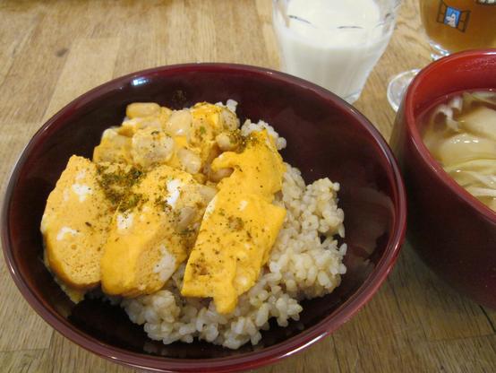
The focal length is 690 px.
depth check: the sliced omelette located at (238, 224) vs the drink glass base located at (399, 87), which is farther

the drink glass base

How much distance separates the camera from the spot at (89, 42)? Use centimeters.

about 42.1 cm

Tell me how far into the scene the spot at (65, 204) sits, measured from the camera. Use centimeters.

about 26.1 cm

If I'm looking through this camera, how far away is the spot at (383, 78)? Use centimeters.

about 39.0 cm

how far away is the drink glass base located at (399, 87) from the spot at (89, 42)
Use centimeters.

about 18.8 cm

